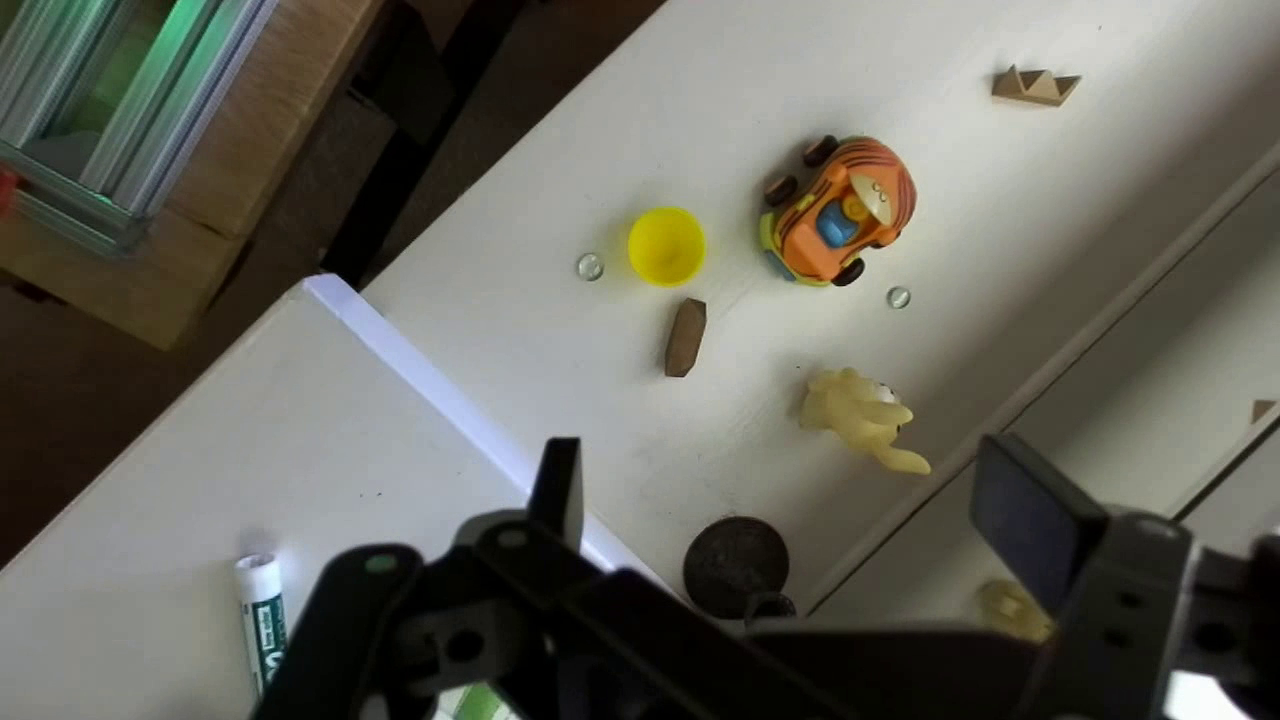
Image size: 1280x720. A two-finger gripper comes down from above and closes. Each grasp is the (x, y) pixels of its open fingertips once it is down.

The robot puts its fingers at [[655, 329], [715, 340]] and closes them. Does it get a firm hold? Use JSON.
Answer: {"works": true}

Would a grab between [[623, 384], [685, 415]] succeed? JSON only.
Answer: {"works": false, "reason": "misses"}

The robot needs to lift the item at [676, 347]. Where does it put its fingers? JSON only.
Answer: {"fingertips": [[657, 330], [707, 345]]}

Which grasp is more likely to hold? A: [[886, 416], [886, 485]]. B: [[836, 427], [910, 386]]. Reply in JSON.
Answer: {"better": "B", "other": "finger_hits_object"}

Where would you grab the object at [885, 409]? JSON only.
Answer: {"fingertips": [[852, 473], [908, 386]]}

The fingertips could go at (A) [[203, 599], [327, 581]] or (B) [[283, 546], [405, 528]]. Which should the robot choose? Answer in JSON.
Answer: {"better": "A", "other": "finger_hits_object"}

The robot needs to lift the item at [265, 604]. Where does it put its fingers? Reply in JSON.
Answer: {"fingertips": [[226, 613], [310, 601]]}

